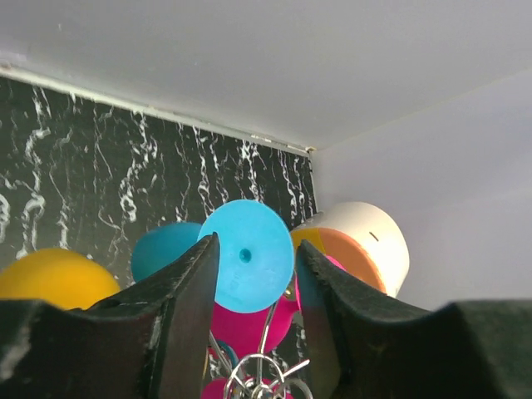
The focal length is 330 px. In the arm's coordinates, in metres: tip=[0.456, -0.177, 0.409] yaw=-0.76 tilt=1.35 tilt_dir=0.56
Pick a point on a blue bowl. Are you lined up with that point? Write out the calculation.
Blue bowl: pixel (255, 270)
Where the gripper would land if lowered vertically: (26, 293)
Offset right in the picture ≈ 0.054 m
Offset up in the picture ≈ -0.001 m
Picture right, in the arm's axes = (cos(yaw), sin(yaw)) = (cos(-0.76), sin(-0.76)) = (0.725, -0.689)
Picture up, in the arm's axes = (-sin(yaw), cos(yaw)) = (0.689, 0.725)
Move = offset right * picture right + offset up * picture up = 0.054 * (0.725, -0.689) + (-0.001) * (0.689, 0.725) = (0.038, -0.038) m
New position = tip + move = (0.456, -0.177) + (0.038, -0.038) = (0.494, -0.215) m
Length of the move = sqrt(0.038^2 + (-0.038)^2) = 0.054 m
Lined up (within 0.02 m)? 0.054 >= 0.02, so no
